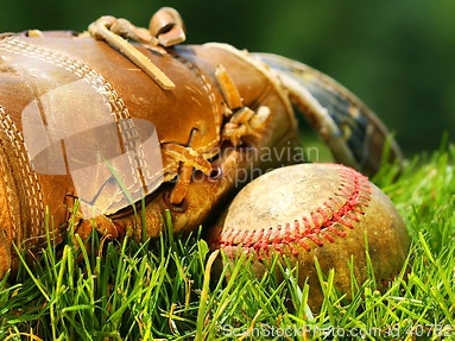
What's the z-distance of the old baseball at pixel (316,226) from the camera? (Unit: cm)
Answer: Around 41.6 cm
Work out how far the spot at pixel (280,265) is from the camera's viewpoint. (Unit: cm)
Answer: Around 40.8 cm
Along the viewing direction, how far away is the spot at pixel (384,237)? (Unit: cm)
Answer: Around 41.9 cm
Range to the spot at pixel (58,263)? (Unit: cm)
Answer: Around 38.9 cm
How far is the old baseball at pixel (316,226) located from the spot at pixel (120,190)? (Unit: cm)
Answer: Around 7.4 cm
What's the range from the camera to the spot at pixel (120,190)? (Unit: cm)
Answer: Around 41.7 cm
